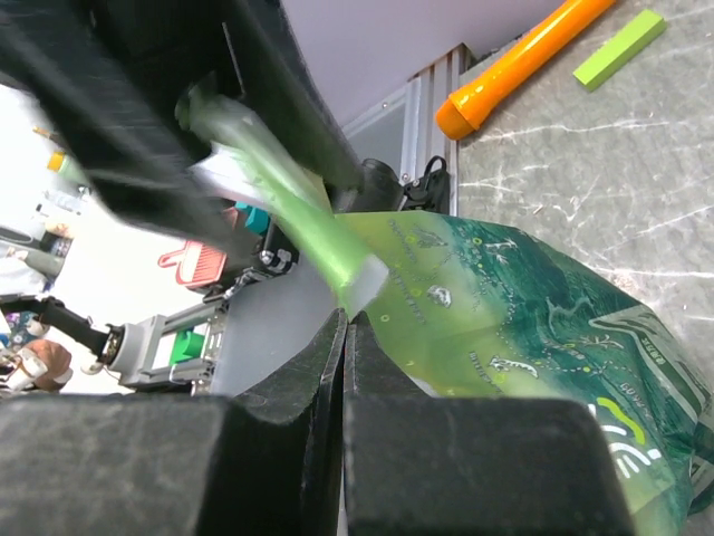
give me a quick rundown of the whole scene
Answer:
Wrist view with dark gripper fingers at the bottom, over a grey marbled surface with a crinkled green printed bag, an orange cylindrical object and a light green block. Another dark gripper, blurred, reaches in from the top with some light green material. Robot hardware and a bright, cluttered room are visible on the left.
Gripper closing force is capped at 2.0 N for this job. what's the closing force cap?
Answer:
2.0 N
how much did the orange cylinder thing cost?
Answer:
can't tell from the photo
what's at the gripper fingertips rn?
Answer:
edge of a green printed plastic bag
Which has more distance from the camera: the bag at pixel x=502, y=313 or the light green block at pixel x=619, y=47?
Answer:
The light green block
